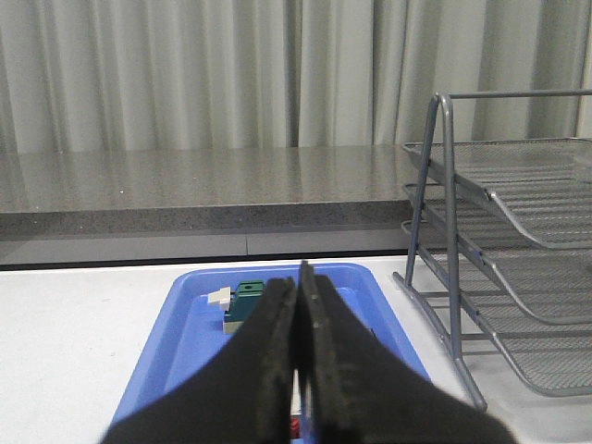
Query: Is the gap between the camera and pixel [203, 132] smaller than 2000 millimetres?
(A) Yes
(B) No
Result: (A)
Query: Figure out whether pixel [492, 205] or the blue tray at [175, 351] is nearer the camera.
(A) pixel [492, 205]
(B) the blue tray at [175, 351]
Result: (A)
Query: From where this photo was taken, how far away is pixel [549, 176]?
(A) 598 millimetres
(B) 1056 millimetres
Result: (A)
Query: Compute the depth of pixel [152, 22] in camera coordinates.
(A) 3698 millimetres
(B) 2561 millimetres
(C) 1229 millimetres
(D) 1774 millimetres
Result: (C)
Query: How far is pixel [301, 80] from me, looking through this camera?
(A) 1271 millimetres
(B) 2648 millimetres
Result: (A)
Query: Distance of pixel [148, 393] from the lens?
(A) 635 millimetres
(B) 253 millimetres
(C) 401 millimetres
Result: (C)
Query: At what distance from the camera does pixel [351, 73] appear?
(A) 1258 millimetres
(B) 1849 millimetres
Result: (A)
